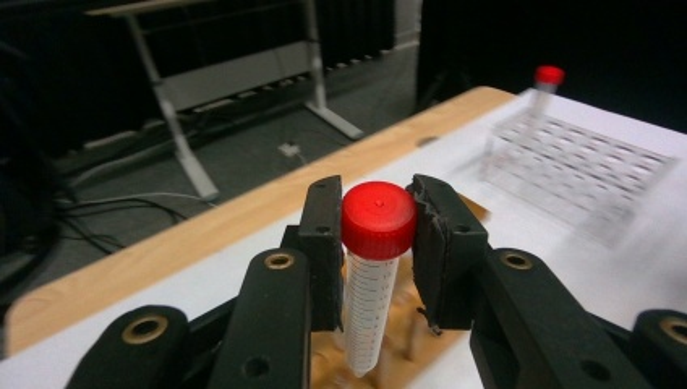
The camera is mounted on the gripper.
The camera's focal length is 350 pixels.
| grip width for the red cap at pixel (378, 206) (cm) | 1.7 |
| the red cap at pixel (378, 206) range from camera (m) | 0.084 |
